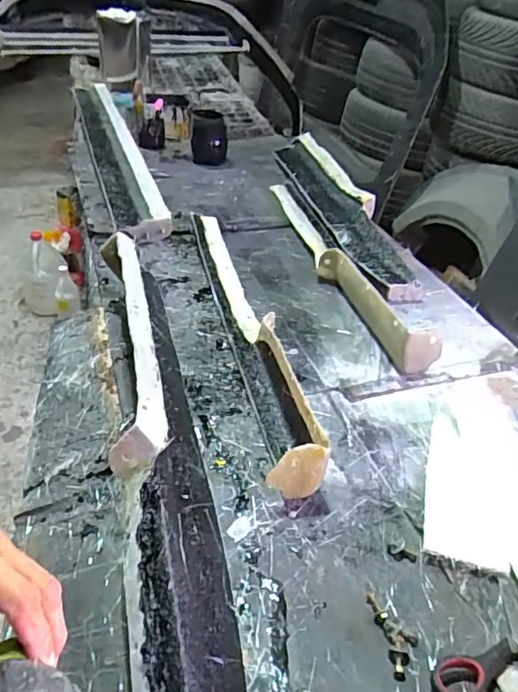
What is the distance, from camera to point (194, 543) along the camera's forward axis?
1.760 ft

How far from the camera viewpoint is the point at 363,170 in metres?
2.619

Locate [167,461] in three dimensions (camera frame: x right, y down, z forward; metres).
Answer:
(-0.099, 0.124, 0.589)

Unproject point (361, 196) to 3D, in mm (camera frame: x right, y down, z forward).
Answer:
(230, -336, 1230)

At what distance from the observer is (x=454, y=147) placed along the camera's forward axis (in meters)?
2.362

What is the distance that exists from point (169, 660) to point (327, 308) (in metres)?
0.675

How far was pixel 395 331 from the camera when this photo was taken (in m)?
0.803

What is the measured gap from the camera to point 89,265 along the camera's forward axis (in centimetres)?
105.6

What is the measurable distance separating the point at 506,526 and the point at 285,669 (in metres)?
0.290

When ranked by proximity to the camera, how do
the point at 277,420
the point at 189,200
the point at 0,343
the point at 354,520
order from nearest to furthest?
the point at 354,520
the point at 277,420
the point at 189,200
the point at 0,343

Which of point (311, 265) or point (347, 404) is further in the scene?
point (311, 265)

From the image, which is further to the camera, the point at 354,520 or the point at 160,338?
the point at 160,338

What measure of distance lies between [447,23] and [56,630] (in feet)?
9.051

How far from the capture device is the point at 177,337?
0.878 meters

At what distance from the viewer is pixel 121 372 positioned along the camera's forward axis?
31.33 inches

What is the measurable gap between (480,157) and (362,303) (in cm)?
172.0

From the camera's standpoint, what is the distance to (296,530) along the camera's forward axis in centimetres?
60.4

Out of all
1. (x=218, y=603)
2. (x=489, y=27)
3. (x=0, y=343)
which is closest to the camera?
(x=218, y=603)

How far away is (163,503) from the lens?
1.762 feet

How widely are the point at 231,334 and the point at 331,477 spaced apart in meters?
0.316

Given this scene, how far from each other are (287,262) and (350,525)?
64.2 centimetres

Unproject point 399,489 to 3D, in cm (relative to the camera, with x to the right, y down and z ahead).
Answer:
(17.0, 17.3, 65.6)

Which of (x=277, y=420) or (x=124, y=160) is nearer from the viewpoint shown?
(x=277, y=420)
